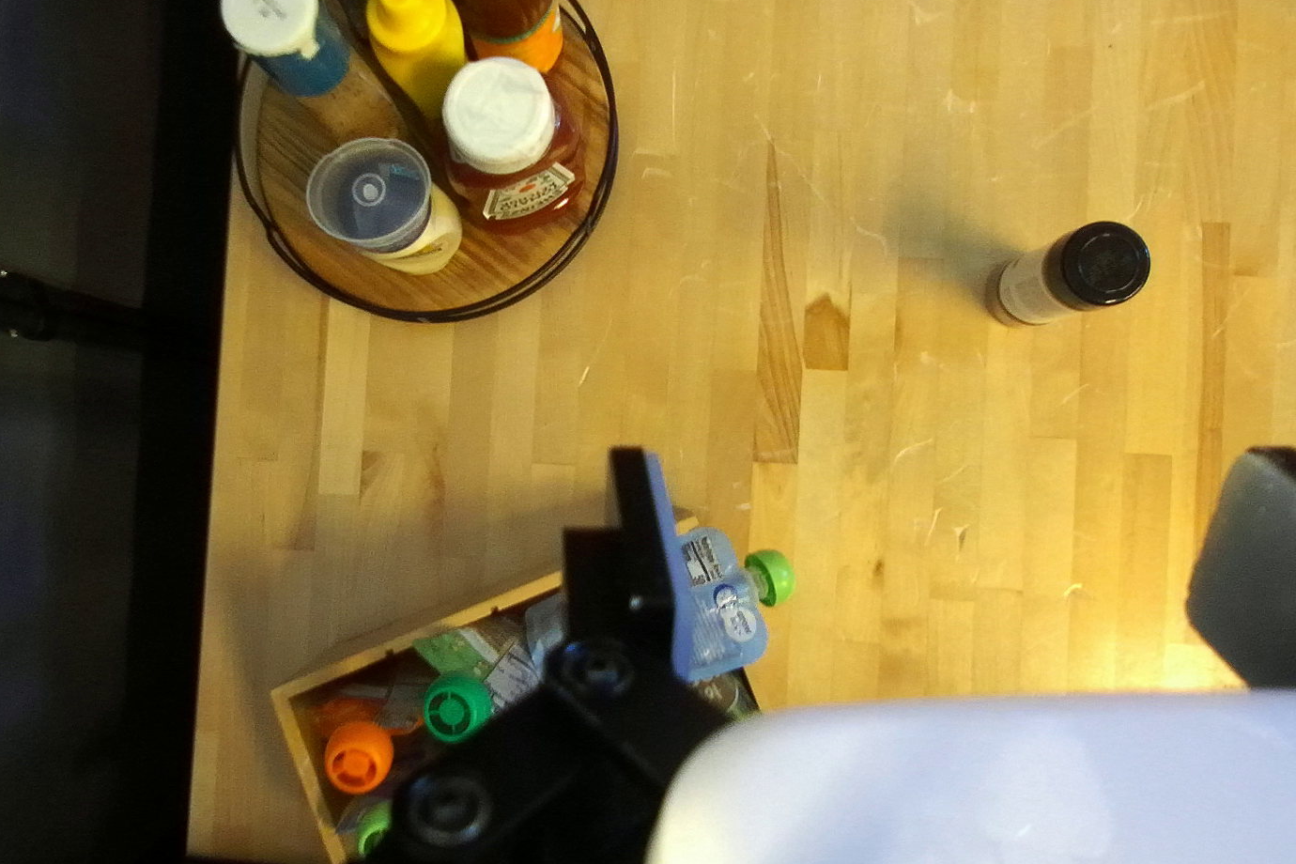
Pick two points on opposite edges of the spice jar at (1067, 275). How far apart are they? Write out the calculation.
Physical size ~ 3.9 cm
Opposite edges: (1058, 239), (1077, 311)
Apparent size = sqrt((1077 - 1058)**2 + (311 - 239)**2) = 74 px
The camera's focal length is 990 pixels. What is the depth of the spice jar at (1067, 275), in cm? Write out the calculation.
Depth = focal length * physical size / apparent size = 990 * 3.9 / 74 = 52.2 cm
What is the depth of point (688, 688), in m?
0.102
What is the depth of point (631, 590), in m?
0.114
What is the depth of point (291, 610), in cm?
65.4
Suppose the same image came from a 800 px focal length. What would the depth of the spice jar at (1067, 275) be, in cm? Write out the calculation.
Depth = focal length * physical size / apparent size = 800 * 3.9 / 74 = 42.2 cm
